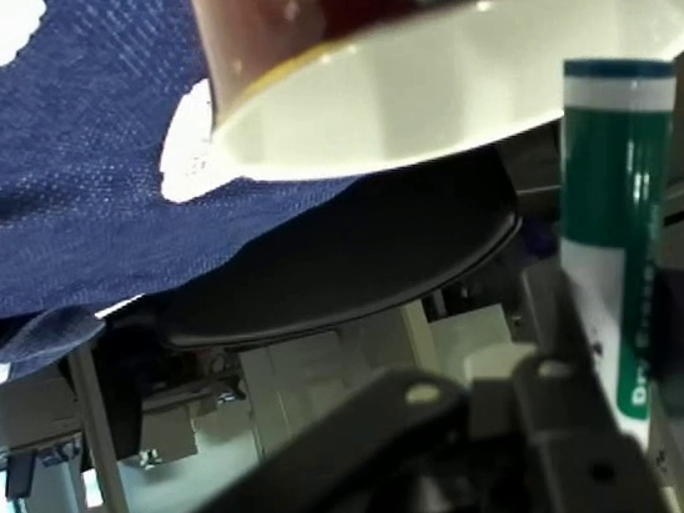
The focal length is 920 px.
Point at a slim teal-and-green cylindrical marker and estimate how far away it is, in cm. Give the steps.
Location: (619, 87)
Edge pixels: (561, 249), (652, 253)
Span in the image = sqrt((652 - 561)^2 + (253 - 249)^2) = 91 px
True span: about 1.6 cm
Depth = focal length * true span / span in the image = 920 * 1.6 / 91 = 16.2 cm
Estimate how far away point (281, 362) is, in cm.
578.1
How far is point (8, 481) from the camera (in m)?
5.924
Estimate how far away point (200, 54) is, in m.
0.365
